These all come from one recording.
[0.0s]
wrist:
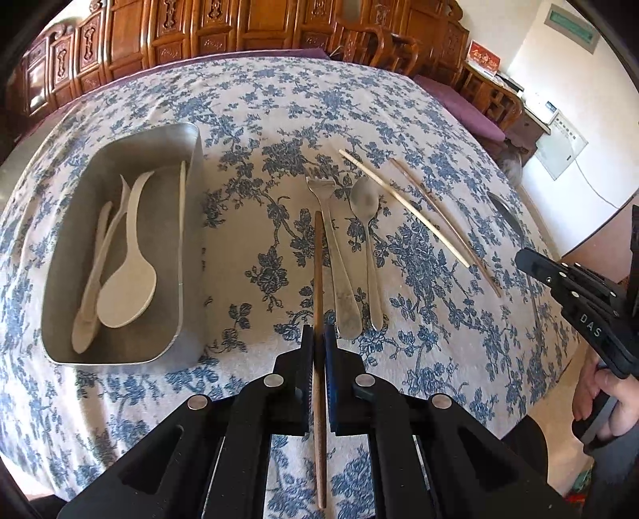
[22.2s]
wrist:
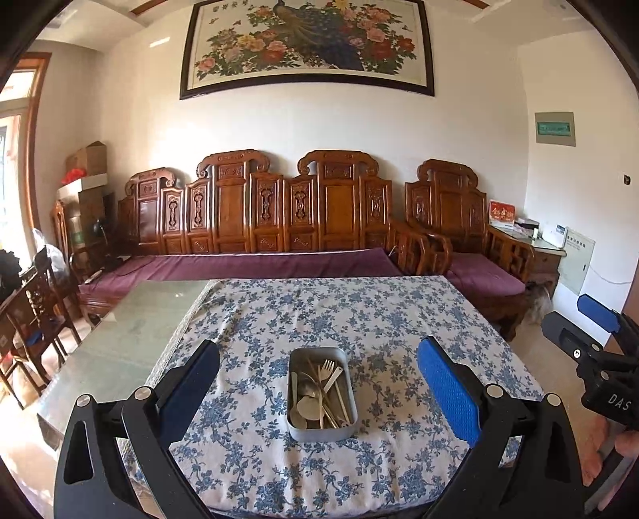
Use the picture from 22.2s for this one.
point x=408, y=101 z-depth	132.2 cm
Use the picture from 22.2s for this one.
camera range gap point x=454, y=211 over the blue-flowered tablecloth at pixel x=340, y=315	80.0 cm
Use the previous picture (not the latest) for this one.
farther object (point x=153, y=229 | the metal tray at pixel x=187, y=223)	point x=153, y=229
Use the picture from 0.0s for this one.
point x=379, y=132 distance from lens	31.0 cm
